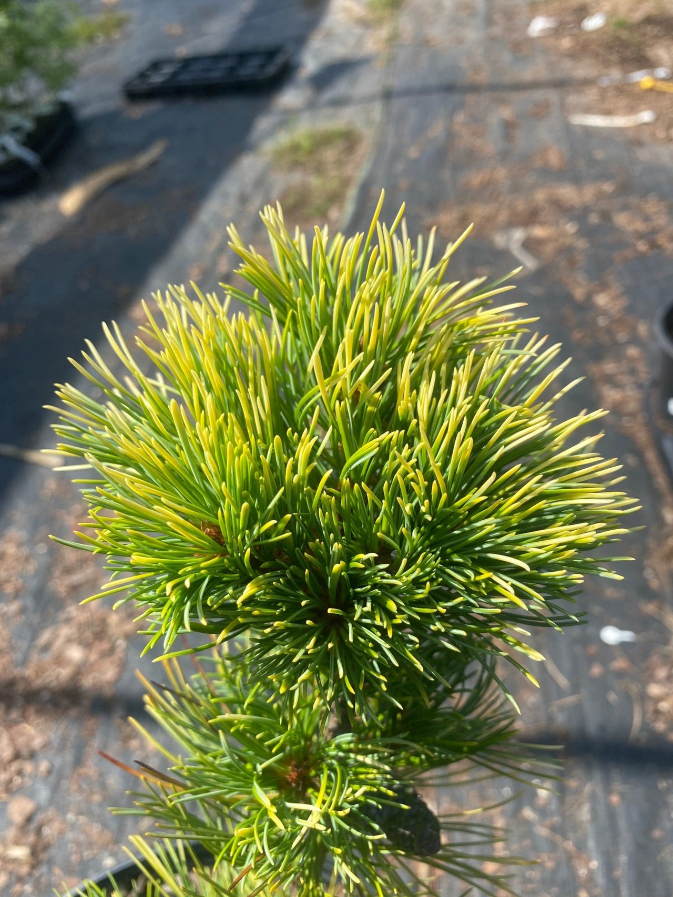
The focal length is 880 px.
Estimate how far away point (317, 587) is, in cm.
81.2
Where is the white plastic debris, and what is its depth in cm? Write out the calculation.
Position in the image: (613, 119)
Edge pixels: (568, 120), (656, 116)
Apparent size = √((656 − 568)² + (120 − 116)²) = 88 px
Real size ≈ 21.0 cm
Depth = focal length × real size ÷ apparent size = 880 × 21.0 ÷ 88 = 210.0 cm
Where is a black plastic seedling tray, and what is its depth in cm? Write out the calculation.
Position in the image: (210, 73)
Edge pixels: (124, 85), (289, 62)
Apparent size = √((289 − 124)² + (85 − 62)²) = 167 px
Real size ≈ 51.3 cm
Depth = focal length × real size ÷ apparent size = 880 × 51.3 ÷ 167 = 270.3 cm
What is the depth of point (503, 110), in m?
2.230
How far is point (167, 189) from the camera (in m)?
2.274
